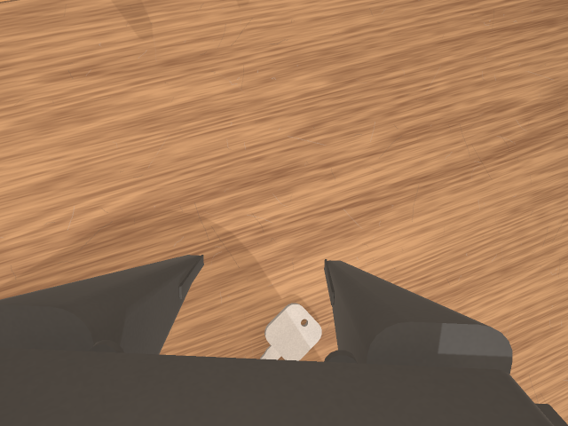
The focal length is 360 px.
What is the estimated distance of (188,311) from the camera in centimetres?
18.2

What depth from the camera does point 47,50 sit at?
16.9 centimetres

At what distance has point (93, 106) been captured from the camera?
0.173m

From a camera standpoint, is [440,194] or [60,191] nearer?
[60,191]

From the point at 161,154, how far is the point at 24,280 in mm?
84

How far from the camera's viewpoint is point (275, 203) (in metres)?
0.192

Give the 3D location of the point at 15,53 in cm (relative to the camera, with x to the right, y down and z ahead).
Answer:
(-12.3, -7.3, 16.6)

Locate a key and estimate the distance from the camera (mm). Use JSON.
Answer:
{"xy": [291, 334], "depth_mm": 190}

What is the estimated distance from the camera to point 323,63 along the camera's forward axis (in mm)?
199

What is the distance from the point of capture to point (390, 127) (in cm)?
20.7

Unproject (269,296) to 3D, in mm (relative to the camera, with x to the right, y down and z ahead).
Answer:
(-8, 44, 191)

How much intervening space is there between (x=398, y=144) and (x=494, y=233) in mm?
83

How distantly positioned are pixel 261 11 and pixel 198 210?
0.361ft

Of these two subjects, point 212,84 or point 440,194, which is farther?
point 440,194

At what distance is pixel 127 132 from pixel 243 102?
59 millimetres

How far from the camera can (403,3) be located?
210 mm

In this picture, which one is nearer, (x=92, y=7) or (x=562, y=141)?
(x=92, y=7)

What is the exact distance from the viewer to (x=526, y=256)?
22.7 cm
